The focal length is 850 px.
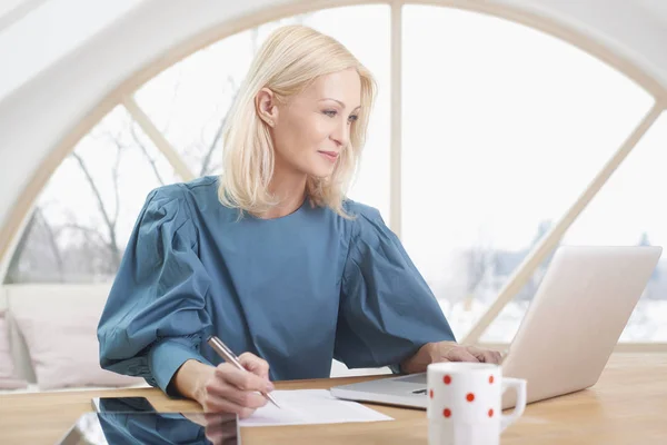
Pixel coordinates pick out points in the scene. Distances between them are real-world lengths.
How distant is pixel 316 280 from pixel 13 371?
1.98 metres

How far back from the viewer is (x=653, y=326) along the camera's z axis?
188 inches

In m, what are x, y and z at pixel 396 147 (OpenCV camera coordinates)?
(0.34, -0.40, 4.57)

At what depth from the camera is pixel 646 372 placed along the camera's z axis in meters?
1.83

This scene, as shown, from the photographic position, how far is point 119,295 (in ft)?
5.67

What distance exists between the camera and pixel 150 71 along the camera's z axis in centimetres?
448

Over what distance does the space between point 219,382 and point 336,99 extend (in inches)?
34.2

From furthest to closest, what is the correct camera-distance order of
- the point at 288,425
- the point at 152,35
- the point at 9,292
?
the point at 152,35 → the point at 9,292 → the point at 288,425

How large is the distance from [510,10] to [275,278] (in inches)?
125

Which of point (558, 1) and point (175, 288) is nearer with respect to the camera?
point (175, 288)

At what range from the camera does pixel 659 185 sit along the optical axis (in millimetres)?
4766

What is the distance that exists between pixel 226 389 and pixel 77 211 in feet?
11.4

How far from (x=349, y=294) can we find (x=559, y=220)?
2.93 meters

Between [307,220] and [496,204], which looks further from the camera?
[496,204]

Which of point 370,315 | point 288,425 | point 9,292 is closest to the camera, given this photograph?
point 288,425

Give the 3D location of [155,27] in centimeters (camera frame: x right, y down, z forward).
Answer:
(-91, -100, 437)

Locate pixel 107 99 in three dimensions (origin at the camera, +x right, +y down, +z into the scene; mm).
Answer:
(-1177, -639, 4441)

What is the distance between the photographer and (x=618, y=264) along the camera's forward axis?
1.32 meters

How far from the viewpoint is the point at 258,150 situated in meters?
2.02

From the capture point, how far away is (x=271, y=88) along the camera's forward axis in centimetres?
200

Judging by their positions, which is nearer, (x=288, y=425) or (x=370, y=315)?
(x=288, y=425)

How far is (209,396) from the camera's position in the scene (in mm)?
1307

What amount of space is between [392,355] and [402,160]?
2.78 m
